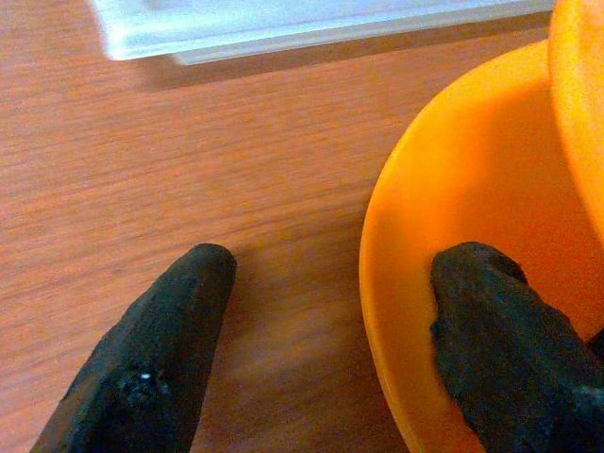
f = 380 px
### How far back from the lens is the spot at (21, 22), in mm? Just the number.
164

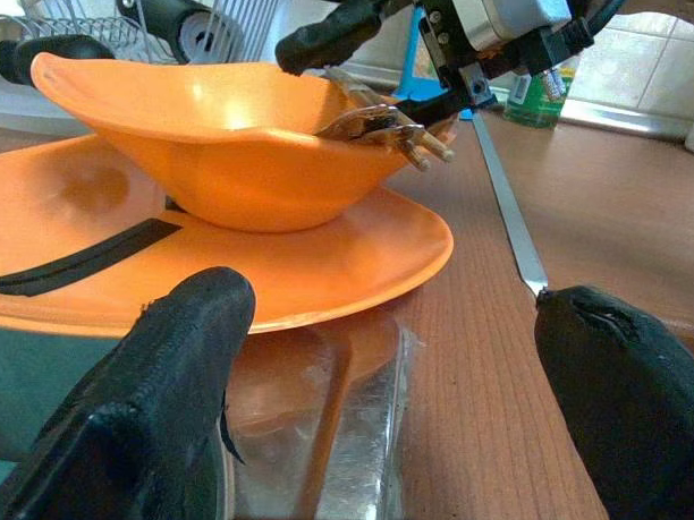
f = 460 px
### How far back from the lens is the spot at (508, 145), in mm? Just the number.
506

